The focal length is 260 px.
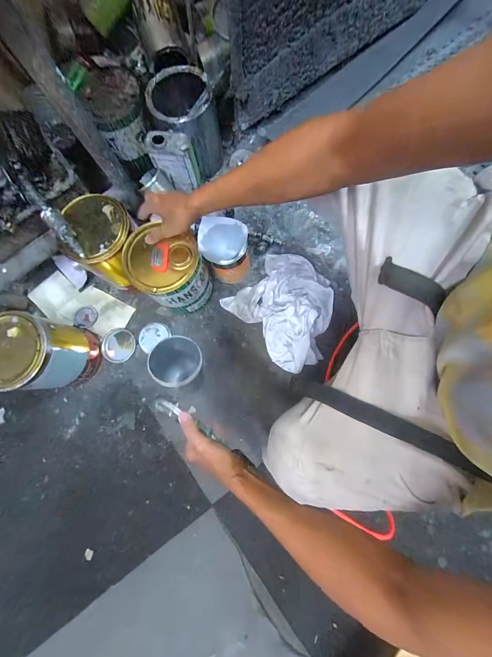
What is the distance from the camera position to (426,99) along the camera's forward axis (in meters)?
0.223

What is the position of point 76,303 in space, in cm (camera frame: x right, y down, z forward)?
(-48.7, -7.1, 75.5)

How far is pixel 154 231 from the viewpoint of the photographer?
50.0cm

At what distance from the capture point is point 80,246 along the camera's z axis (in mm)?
556

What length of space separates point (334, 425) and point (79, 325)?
721 millimetres

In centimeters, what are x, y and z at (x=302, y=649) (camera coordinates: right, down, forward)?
(12.2, 69.5, 56.9)

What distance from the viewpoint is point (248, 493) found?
1.250ft

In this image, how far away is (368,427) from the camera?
0.320m

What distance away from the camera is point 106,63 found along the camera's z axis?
65.1 cm

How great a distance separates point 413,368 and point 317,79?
892 mm

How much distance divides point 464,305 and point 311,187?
230 millimetres

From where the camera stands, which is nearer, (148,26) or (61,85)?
(61,85)

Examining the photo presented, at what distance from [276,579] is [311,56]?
1.314m

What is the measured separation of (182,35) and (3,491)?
1.199 meters

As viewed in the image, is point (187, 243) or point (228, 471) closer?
point (228, 471)

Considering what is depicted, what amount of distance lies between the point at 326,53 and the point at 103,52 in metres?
0.594

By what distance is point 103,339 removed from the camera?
0.732 m

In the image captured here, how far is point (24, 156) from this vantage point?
22.59 inches

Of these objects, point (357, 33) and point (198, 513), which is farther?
point (357, 33)

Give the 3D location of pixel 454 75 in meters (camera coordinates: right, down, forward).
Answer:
(0.162, -0.197, 0.205)

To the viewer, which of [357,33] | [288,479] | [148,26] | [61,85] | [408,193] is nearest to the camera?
[288,479]

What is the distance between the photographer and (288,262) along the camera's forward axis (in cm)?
71.0

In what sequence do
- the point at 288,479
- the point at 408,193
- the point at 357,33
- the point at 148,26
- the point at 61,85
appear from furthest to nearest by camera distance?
the point at 357,33 > the point at 148,26 > the point at 61,85 > the point at 408,193 > the point at 288,479
